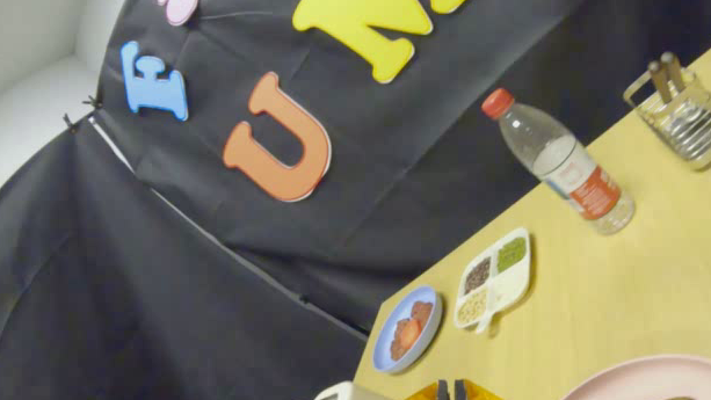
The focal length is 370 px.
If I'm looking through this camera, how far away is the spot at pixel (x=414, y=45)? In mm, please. Roughly 713 millimeters.
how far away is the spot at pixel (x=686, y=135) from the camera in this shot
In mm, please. Roughly 284 millimeters.
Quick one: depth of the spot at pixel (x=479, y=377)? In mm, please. Roughly 415 millimeters.
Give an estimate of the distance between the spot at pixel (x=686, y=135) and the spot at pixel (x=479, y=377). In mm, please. Roughly 432 millimeters.
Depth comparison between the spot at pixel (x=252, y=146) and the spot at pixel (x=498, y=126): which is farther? The spot at pixel (x=252, y=146).
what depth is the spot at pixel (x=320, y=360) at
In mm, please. Roughly 1037 millimeters.
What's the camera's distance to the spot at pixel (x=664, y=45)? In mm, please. Roughly 487 millimeters.
